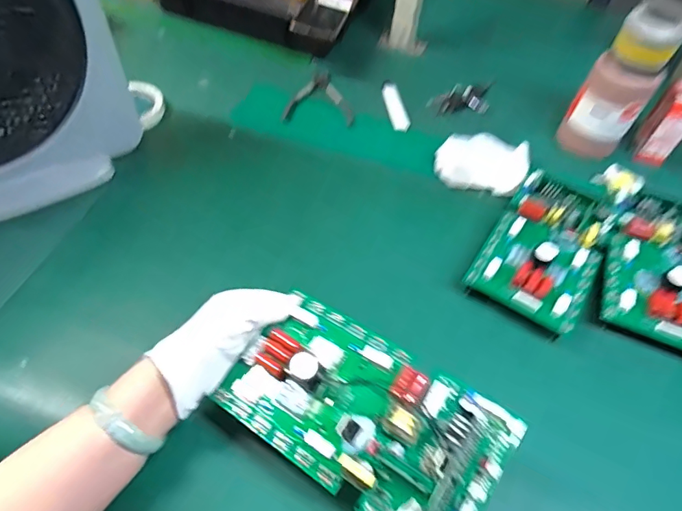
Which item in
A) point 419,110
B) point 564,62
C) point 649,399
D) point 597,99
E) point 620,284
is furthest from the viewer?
point 564,62

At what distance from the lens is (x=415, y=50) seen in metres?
0.836

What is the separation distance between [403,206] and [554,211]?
189mm

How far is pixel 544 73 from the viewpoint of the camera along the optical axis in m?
0.852

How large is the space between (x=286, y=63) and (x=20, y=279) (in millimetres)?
522

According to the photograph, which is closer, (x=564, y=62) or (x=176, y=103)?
(x=176, y=103)

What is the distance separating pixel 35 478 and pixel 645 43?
79.8cm

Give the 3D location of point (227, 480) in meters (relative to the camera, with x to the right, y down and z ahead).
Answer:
(-0.102, 0.203, 0.412)

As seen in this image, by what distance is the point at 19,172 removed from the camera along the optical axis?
54.3 cm

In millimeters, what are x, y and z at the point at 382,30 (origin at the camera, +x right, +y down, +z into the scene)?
(79, -430, 877)

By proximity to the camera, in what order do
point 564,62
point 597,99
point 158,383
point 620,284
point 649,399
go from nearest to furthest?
point 158,383 → point 649,399 → point 620,284 → point 597,99 → point 564,62

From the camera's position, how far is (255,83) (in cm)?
75.1

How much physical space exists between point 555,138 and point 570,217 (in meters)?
0.228

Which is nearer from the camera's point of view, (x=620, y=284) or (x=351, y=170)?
(x=620, y=284)

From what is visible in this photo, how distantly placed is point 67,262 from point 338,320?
334 mm

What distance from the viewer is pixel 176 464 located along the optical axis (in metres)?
0.402

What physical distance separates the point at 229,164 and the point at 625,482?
586 mm

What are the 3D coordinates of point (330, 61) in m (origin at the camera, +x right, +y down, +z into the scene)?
(-0.018, -0.346, 0.815)

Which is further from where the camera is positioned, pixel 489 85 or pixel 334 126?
pixel 489 85

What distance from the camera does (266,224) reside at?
589 millimetres

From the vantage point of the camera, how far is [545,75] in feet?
2.789

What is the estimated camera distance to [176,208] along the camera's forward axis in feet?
1.918

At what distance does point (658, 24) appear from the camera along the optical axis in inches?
22.64
